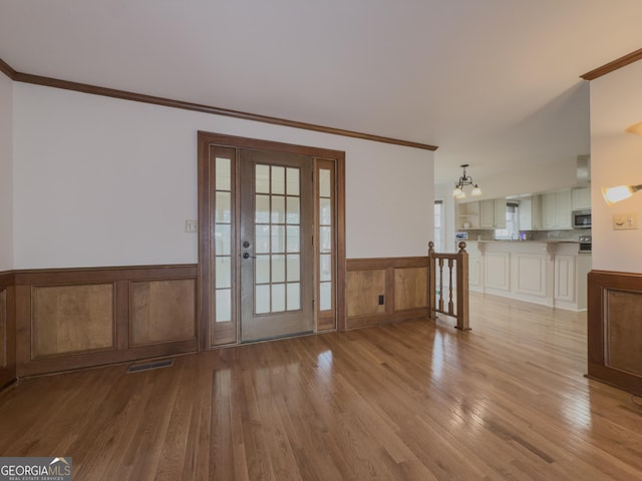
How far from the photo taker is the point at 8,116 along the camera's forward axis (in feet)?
7.20

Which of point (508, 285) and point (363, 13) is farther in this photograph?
point (508, 285)

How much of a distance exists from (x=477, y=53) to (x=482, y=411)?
2.46 meters

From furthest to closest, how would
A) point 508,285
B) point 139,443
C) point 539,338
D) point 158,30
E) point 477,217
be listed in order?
point 477,217 > point 508,285 > point 539,338 > point 158,30 > point 139,443

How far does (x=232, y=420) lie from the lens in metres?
1.73

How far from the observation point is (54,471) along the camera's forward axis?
4.45ft

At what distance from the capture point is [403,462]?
140cm

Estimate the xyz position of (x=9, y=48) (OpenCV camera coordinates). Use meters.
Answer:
(-2.17, -1.34, 1.96)

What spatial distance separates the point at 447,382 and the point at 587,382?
3.53 feet

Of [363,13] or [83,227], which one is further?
[83,227]

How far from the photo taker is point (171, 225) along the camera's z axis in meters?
2.71

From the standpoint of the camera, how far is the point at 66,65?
215cm

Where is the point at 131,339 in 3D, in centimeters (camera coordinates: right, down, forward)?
(-173, 90, 257)

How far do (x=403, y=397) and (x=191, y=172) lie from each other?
2699 millimetres

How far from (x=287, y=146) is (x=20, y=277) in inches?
103

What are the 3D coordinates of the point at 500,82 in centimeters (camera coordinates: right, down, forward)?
(154, -136, 241)

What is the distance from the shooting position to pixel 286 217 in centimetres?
321

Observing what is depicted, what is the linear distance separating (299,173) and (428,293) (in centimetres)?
247

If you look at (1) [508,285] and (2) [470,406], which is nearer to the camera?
(2) [470,406]

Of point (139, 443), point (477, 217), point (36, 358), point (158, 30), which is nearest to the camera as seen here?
point (139, 443)

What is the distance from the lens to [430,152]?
4.09 meters

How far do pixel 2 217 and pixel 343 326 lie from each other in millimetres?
3225

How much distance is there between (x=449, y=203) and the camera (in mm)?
6582
